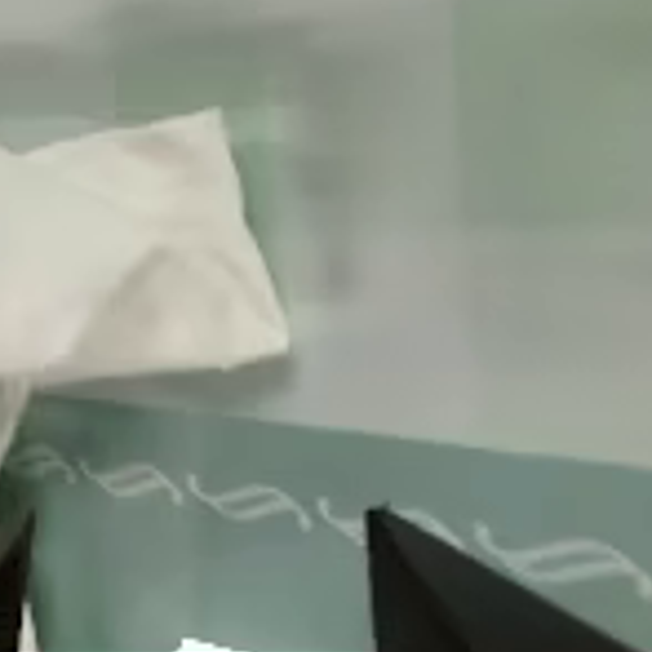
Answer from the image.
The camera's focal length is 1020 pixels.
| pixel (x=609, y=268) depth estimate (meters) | 0.186 |
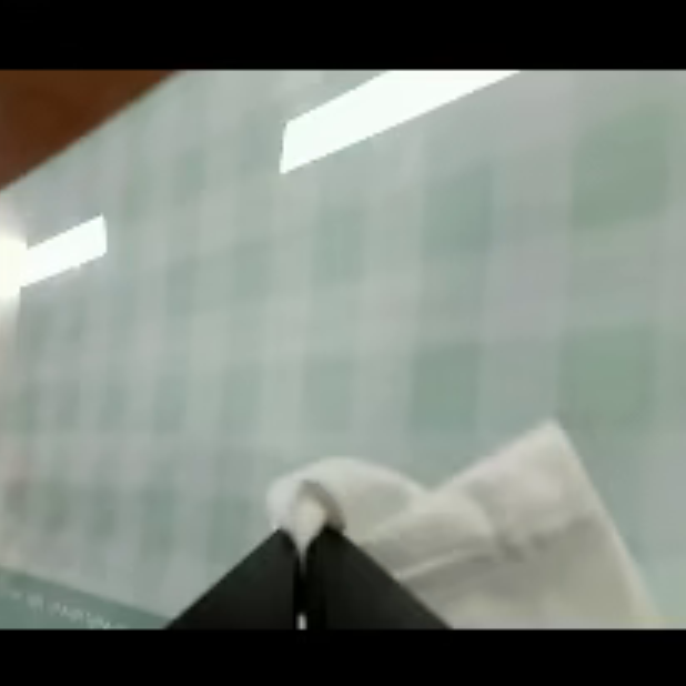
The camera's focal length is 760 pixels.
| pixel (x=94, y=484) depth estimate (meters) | 0.574 |
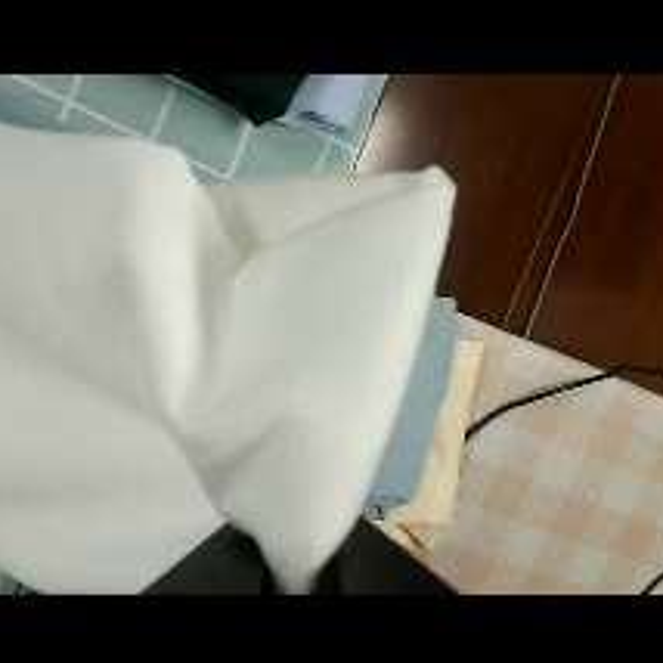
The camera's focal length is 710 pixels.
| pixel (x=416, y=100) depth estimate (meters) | 0.581 |
